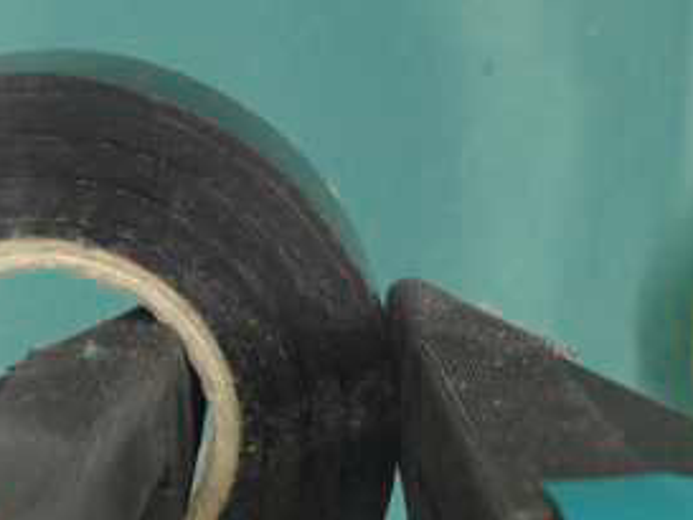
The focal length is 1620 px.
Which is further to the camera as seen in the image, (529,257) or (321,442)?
(529,257)

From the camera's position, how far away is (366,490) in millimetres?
151

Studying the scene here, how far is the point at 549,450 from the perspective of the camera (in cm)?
10.9

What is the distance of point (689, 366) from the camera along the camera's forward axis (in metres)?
0.36

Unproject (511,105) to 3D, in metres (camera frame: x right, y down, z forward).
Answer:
(0.035, -0.033, 0.346)

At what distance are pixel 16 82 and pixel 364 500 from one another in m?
0.05

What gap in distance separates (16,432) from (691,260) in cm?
26.0

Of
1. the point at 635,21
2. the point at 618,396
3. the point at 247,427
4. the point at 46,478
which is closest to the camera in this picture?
the point at 46,478

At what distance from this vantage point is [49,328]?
347 millimetres

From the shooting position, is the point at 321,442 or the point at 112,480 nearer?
the point at 112,480

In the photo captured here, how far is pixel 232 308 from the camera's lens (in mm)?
144

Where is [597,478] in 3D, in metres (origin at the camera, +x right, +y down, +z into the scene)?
(0.016, 0.014, 0.103)

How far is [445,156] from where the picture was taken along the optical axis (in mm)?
346

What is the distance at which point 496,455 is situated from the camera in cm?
10.6

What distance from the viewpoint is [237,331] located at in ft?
0.47

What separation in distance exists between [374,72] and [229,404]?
0.669 ft

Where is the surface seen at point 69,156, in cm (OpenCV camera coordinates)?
(-2.4, -0.9, 13.9)

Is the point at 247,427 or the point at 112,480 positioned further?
the point at 247,427

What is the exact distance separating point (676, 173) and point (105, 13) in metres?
0.13

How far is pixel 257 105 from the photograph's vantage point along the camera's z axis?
34.3cm

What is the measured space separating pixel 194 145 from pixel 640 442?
48mm

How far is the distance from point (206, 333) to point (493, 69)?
209mm

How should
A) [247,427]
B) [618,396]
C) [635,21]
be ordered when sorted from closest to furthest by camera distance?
[618,396] → [247,427] → [635,21]
